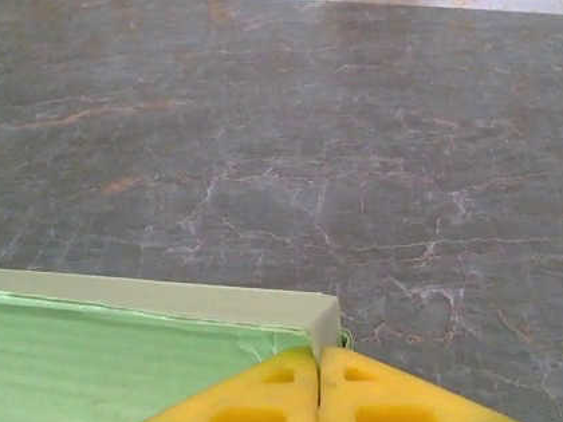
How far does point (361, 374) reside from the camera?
0.08 m

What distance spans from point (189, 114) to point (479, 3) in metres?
0.31

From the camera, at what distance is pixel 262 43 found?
488mm

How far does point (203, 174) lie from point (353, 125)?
0.11 m

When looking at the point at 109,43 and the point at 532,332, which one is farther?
the point at 109,43

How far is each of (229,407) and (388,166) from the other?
263 mm

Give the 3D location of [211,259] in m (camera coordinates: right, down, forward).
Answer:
(-0.036, 0.025, 0.280)

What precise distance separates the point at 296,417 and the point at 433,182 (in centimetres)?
25.2

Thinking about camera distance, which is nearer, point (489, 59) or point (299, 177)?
point (299, 177)

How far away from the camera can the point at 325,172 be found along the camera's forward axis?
32.4 cm

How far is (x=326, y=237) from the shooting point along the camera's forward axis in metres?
0.28

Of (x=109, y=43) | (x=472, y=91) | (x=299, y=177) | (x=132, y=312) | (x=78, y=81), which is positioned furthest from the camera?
(x=109, y=43)

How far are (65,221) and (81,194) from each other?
0.03 metres

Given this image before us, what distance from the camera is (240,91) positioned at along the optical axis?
418mm

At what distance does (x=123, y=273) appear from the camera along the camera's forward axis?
0.914 feet

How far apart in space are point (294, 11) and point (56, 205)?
0.33 metres

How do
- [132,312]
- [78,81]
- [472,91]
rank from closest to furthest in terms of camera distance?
[132,312] → [472,91] → [78,81]

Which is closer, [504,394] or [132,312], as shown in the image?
[132,312]

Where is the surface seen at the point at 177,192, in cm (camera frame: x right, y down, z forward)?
(-6.3, -1.2, 32.6)

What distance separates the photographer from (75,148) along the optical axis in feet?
1.25

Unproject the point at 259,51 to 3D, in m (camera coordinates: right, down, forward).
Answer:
(-0.020, -0.146, 0.472)

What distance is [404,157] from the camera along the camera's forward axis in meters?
0.33

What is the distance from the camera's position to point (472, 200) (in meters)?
0.29
